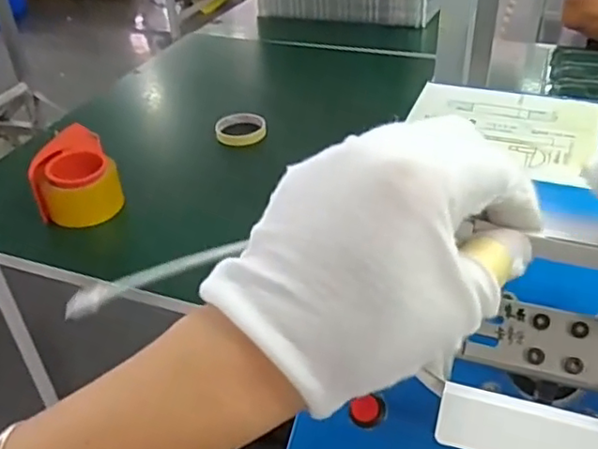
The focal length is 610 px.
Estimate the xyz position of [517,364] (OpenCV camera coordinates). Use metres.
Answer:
(0.092, 0.059, 0.254)

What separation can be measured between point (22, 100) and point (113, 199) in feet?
6.019

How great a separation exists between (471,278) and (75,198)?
729 millimetres

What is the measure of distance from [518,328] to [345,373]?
108mm

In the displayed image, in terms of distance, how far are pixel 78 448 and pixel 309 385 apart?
0.078m

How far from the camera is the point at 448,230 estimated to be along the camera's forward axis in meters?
0.187

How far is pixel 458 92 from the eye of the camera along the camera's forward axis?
0.458 meters

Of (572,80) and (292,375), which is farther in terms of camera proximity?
(572,80)

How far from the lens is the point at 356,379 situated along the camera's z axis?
0.186m

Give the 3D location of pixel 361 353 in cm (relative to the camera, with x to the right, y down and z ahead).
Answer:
(1.9, 3.9, 18.3)

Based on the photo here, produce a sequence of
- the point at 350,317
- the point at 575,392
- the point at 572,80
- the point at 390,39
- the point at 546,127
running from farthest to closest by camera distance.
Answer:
1. the point at 390,39
2. the point at 572,80
3. the point at 546,127
4. the point at 575,392
5. the point at 350,317

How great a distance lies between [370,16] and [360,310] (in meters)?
1.352

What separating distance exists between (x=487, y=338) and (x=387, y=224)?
109 millimetres

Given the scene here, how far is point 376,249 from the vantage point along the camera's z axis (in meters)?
0.179

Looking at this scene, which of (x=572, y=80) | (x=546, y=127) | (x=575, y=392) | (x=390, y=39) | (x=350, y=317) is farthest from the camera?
(x=390, y=39)

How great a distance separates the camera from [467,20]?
57.6cm

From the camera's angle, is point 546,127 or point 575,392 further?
point 546,127

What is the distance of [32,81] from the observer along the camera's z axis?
2402 mm

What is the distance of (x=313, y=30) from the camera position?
4.908ft

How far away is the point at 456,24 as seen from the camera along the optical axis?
58.1 cm

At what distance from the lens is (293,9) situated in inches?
58.72

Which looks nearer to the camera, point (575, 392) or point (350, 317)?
point (350, 317)

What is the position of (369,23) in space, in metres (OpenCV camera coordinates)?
(0.165, -0.470, 1.428)
